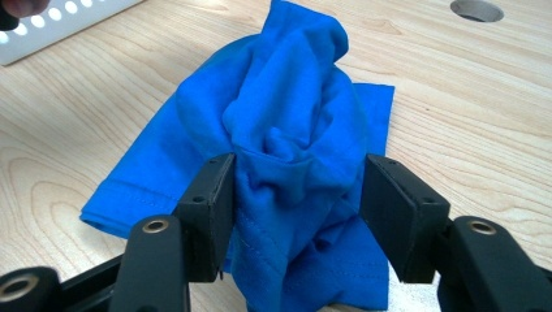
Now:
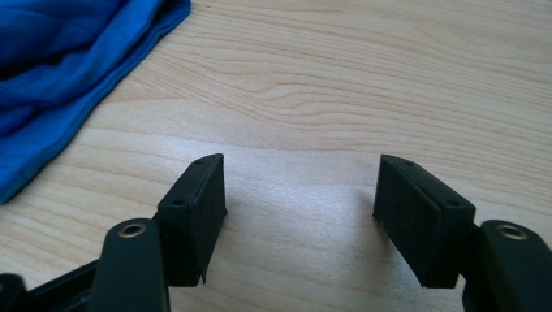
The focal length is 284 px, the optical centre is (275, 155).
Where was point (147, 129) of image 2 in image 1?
hidden
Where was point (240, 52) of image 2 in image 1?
[468, 164]
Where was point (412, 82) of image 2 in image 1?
out of view
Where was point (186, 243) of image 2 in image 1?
on the gripper
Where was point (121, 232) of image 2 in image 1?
on the gripper
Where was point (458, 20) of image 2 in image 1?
out of view
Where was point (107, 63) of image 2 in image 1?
hidden
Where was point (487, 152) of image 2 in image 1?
out of view
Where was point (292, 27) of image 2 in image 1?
[512, 148]
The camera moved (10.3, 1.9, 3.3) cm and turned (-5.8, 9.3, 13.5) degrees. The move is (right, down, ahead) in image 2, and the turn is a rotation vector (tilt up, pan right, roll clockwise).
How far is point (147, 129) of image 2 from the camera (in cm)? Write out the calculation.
In image 1: hidden, so can't triangulate
Estimated depth ≈ 12.6 cm
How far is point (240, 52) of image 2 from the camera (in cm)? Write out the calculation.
In image 1: (468, 164)
Lens distortion: small
With the camera's turn undone = (468, 164) rotated by (5.8, -9.3, -13.5) degrees = (402, 99)
Parallax in x = 402 - 240 = 162 px
Pixels from centre = 402 - 275 = 127 px
Depth = (focal length × move right - pixels from centre × move ahead) / parallax = (284 × 10.3 - 127 × 3.3) / 162 = (2925.2 - 419.1) / 162 = 2506.1 / 162 = 15.5 cm
